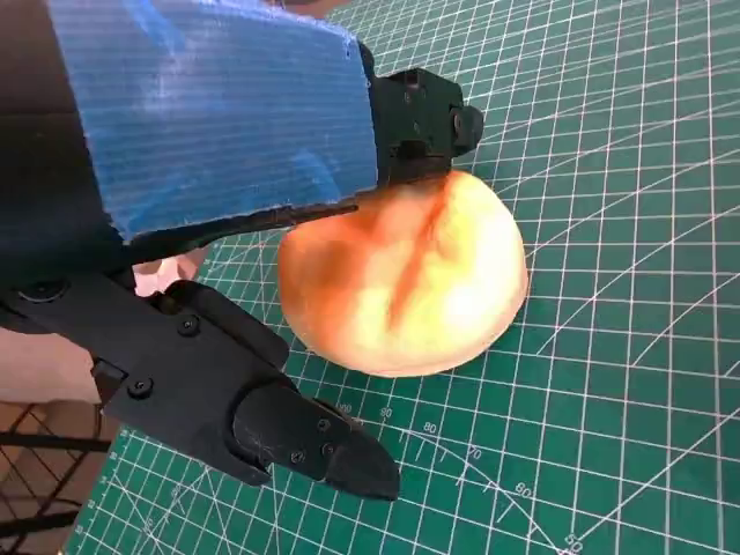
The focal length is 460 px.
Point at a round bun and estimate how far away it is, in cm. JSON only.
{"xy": [401, 286], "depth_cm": 12.2}
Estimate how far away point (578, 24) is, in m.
0.196
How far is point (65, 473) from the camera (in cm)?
94.4
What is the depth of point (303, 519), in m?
0.144
